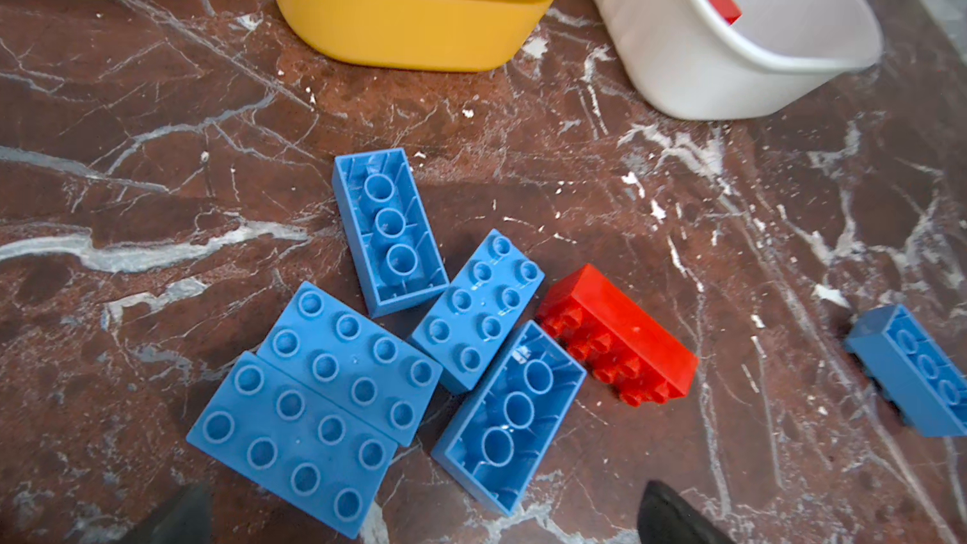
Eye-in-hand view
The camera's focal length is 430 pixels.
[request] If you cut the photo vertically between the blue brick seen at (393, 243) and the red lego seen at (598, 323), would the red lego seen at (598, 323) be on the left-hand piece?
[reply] no
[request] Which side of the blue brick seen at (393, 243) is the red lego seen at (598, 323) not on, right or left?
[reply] left
